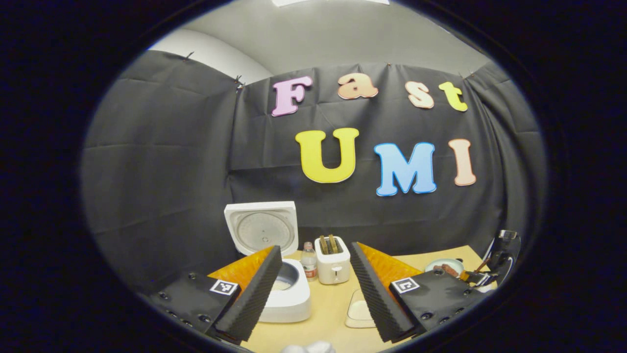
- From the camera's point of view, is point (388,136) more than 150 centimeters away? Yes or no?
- no
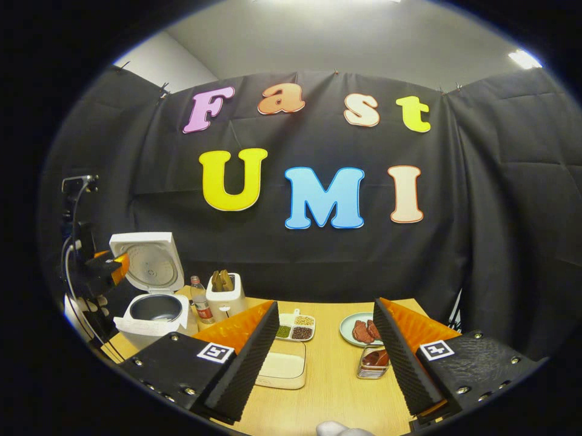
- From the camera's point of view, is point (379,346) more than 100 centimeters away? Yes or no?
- no
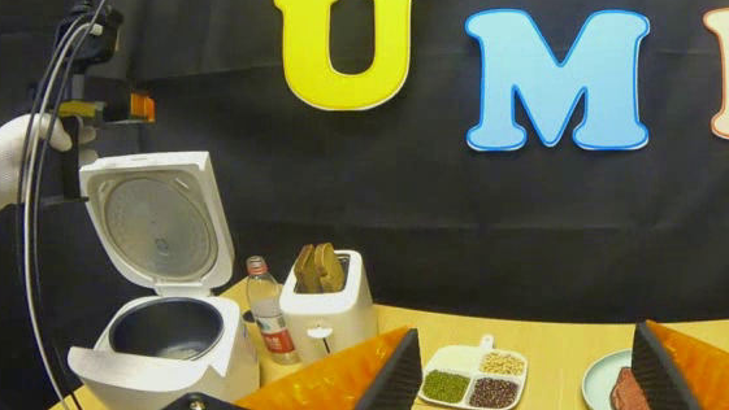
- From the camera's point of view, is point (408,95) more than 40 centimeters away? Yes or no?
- yes
